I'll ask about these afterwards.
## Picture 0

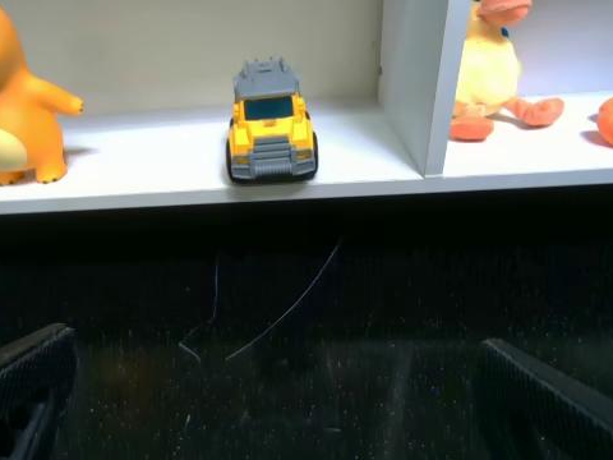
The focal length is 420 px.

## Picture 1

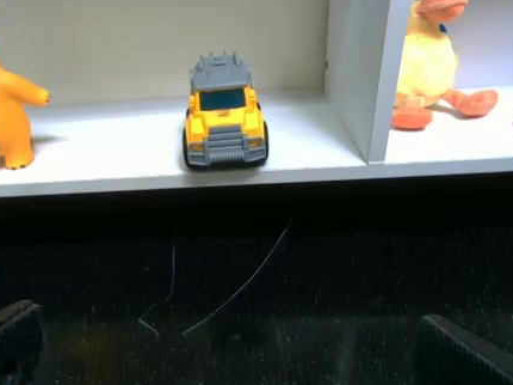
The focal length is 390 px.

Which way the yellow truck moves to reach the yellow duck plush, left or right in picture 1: right.
